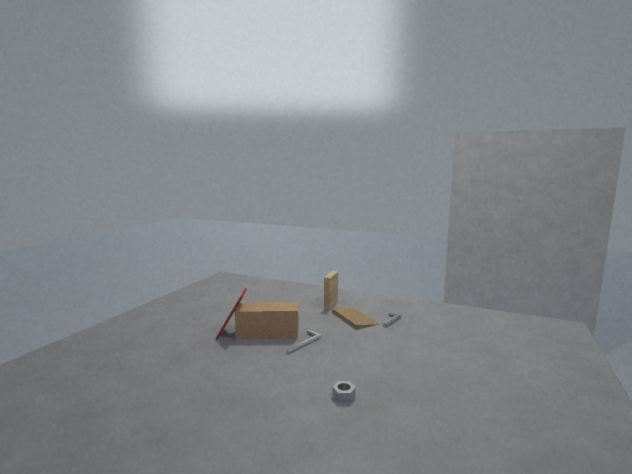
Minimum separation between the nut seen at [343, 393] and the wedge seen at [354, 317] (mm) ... 184 mm
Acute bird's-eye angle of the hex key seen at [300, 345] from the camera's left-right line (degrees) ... 47°
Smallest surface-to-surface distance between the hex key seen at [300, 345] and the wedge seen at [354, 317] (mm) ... 69 mm
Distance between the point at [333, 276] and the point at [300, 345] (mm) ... 194 mm
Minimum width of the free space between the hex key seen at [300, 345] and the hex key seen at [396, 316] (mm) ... 119 mm
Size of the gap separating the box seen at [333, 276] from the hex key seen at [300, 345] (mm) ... 107 mm
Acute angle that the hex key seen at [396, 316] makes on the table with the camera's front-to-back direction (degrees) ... 39°
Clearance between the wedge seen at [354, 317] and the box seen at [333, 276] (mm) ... 11 mm
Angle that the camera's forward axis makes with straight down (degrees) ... 78°
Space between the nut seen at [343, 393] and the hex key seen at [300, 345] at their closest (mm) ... 119 mm
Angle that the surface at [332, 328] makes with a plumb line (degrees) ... 90°
